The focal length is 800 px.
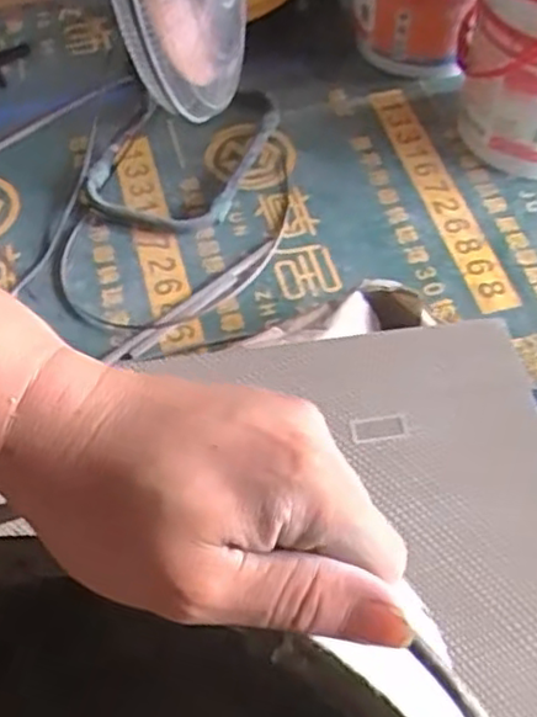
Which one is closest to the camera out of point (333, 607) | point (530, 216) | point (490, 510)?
point (333, 607)

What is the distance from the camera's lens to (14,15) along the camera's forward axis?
5.446 feet

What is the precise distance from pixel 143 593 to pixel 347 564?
59mm

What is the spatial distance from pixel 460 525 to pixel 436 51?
119.2cm

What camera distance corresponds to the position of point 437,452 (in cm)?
68.9

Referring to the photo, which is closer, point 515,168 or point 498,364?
point 498,364

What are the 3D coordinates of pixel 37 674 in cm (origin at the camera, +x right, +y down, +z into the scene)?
(-14.0, 19.2, 47.3)

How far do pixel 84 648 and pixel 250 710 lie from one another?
0.109 meters

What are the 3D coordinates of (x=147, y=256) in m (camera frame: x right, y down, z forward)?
(-0.198, -0.164, 1.322)

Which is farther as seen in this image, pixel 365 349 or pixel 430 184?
pixel 430 184

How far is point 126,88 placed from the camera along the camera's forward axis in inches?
58.33

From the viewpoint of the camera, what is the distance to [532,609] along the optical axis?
59.9 centimetres

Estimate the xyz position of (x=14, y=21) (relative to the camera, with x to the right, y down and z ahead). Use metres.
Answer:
(-0.508, -0.669, 1.655)

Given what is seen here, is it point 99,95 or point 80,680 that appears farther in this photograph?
point 99,95

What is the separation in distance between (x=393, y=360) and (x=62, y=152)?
2.988 ft

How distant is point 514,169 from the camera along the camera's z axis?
1.429 m

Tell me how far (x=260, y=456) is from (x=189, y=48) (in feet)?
3.419

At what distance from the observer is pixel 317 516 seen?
0.220 meters

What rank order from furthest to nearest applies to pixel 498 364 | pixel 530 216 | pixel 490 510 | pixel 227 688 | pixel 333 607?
1. pixel 530 216
2. pixel 498 364
3. pixel 490 510
4. pixel 227 688
5. pixel 333 607

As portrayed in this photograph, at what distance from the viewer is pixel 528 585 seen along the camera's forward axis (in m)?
0.609

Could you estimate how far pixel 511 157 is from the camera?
1.438 meters

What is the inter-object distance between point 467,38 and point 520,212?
0.319 metres

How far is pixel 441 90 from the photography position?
60.68 inches
